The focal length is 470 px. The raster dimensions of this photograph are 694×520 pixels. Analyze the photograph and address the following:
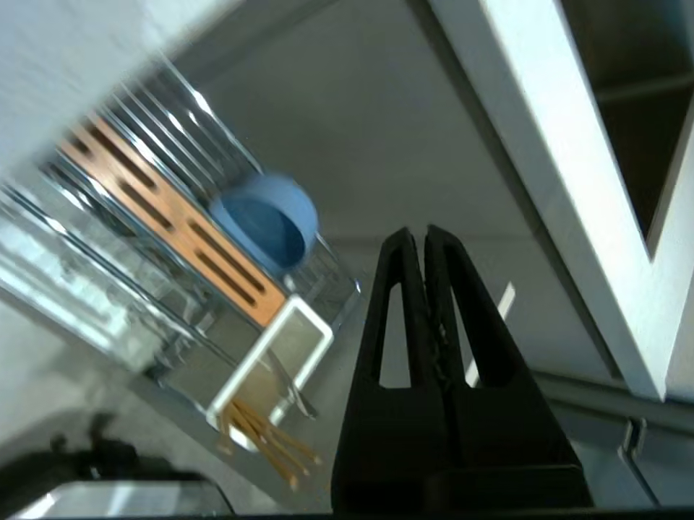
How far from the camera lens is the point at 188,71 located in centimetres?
57.1

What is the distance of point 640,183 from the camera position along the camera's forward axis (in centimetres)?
65.3

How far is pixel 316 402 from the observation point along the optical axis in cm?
57.7

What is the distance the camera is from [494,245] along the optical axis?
534mm

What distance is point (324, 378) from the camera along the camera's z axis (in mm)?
599

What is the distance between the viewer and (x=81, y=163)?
464 millimetres

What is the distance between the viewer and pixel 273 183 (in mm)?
524

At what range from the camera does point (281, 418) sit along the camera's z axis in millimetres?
563
